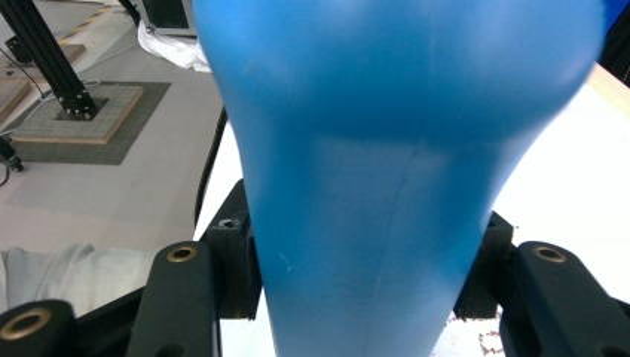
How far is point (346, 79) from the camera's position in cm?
3.7

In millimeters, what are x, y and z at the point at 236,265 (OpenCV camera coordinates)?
(-18, 21, 76)

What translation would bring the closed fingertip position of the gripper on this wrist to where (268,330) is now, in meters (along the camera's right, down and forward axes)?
(-0.042, 0.103, 0.119)

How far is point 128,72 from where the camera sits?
1.763m

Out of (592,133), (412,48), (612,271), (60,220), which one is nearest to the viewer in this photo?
(412,48)

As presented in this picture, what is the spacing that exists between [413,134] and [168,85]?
73.63 inches

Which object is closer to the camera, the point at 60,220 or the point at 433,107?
the point at 433,107

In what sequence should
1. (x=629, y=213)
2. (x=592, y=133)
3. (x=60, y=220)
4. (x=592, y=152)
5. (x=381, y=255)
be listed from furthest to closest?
(x=60, y=220), (x=592, y=133), (x=592, y=152), (x=629, y=213), (x=381, y=255)

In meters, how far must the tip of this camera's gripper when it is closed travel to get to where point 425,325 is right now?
0.049

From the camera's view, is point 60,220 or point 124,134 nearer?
point 60,220

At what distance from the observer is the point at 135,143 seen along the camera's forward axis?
1368 millimetres

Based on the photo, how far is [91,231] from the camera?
1.079 m

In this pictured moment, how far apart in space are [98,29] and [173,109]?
1.169 meters

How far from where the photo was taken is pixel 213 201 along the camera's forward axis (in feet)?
1.024

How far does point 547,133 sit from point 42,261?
24.92 inches

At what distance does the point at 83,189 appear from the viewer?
3.923 feet

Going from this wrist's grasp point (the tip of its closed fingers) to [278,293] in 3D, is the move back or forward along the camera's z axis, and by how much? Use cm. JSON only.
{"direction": "back", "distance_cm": 3.8}

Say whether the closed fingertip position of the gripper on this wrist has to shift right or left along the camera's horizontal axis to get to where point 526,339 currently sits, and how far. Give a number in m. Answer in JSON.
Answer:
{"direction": "right", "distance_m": 0.035}

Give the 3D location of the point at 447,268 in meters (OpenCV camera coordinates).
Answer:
(0.027, 0.018, 0.066)

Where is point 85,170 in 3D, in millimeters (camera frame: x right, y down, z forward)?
(-900, -31, 1260)

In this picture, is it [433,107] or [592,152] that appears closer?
[433,107]

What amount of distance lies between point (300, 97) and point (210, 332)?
0.128ft

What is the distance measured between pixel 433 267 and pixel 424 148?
0.031 meters

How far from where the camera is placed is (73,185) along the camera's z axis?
47.62 inches

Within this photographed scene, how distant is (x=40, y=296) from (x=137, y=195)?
35.56 inches

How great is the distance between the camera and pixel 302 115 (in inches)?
1.63

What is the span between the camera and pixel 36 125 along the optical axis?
4.585 feet
